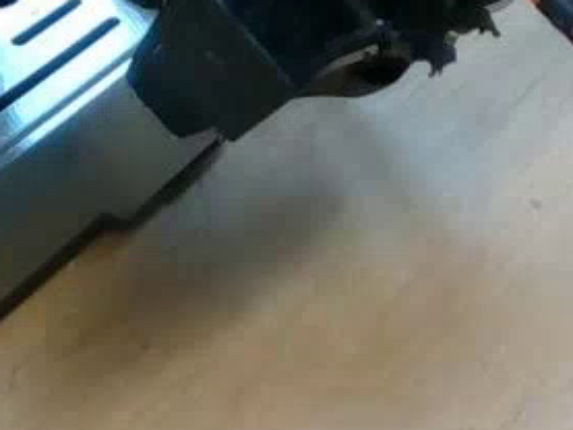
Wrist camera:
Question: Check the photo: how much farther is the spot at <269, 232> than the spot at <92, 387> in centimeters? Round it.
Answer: Around 6 cm

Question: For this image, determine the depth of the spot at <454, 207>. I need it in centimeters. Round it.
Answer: Around 47 cm

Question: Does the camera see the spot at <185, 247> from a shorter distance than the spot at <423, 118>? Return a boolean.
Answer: True

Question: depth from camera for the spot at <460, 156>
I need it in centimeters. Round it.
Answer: Around 50 cm

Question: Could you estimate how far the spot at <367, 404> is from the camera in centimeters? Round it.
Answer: Around 40 cm

